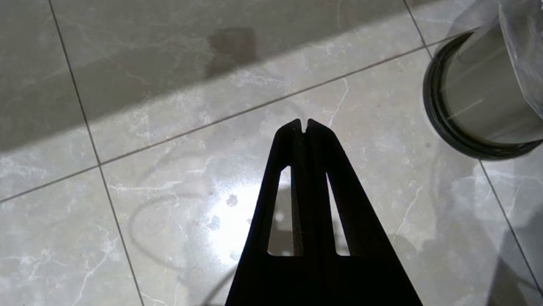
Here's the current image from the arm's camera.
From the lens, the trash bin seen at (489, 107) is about 57.4 centimeters away.
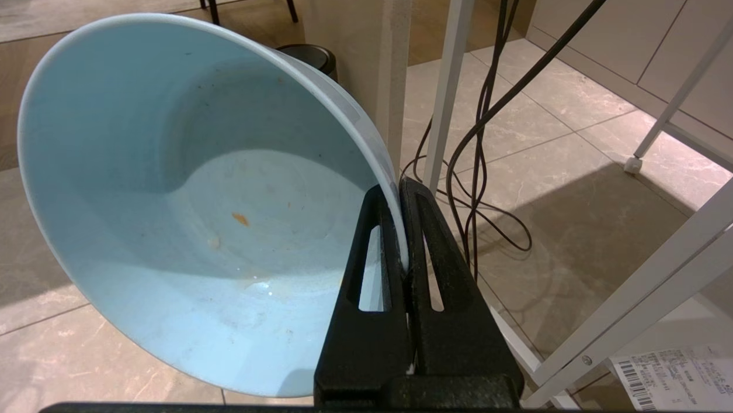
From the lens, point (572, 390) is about 73.1 centimeters away.
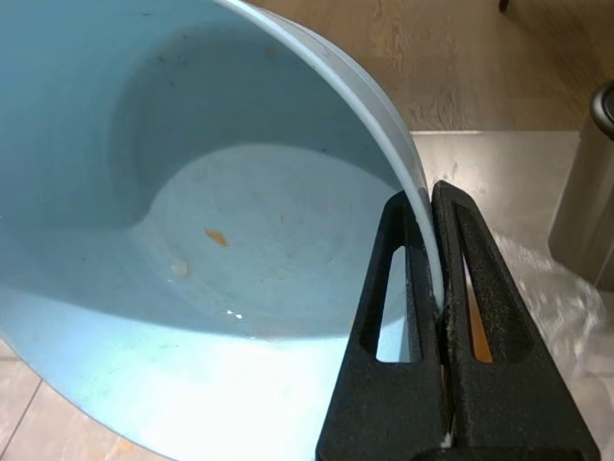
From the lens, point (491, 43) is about 145.0 centimeters away.
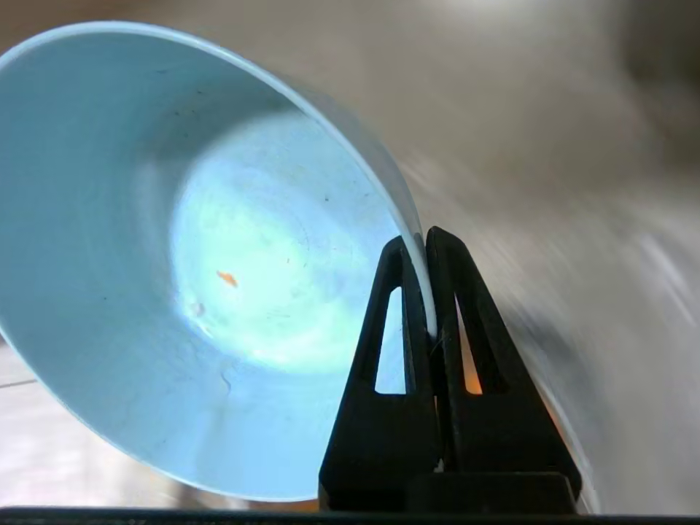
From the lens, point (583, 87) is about 54.0 centimeters away.
